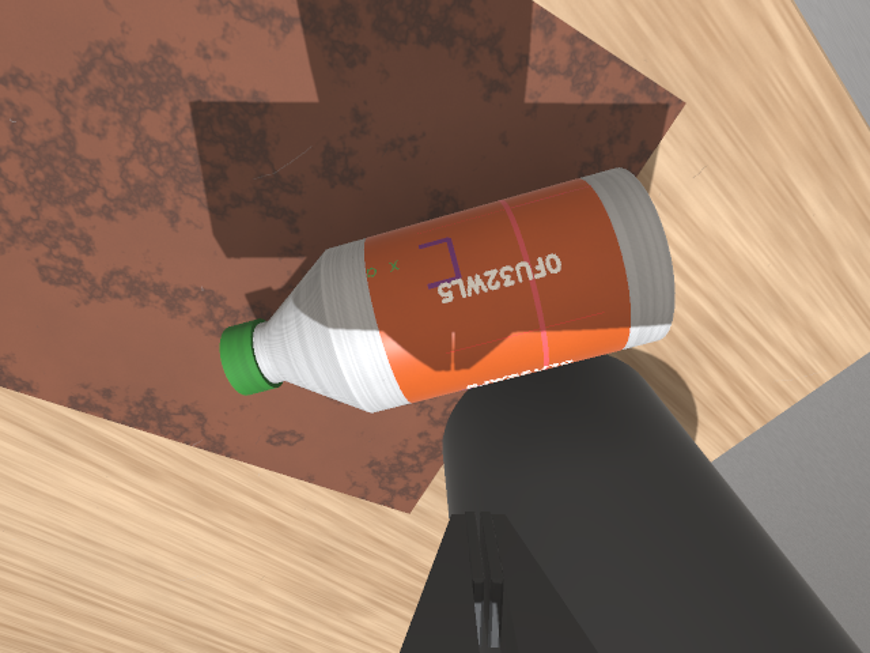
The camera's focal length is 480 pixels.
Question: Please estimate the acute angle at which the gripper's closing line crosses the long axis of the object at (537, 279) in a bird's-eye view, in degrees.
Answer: Roughly 16°.

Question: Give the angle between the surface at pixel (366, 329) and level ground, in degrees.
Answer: Roughly 24°.

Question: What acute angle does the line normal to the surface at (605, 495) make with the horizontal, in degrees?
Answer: Roughly 0°.

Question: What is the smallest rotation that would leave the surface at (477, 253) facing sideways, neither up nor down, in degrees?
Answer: Roughly 40°.

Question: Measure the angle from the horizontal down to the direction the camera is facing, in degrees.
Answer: Roughly 62°.

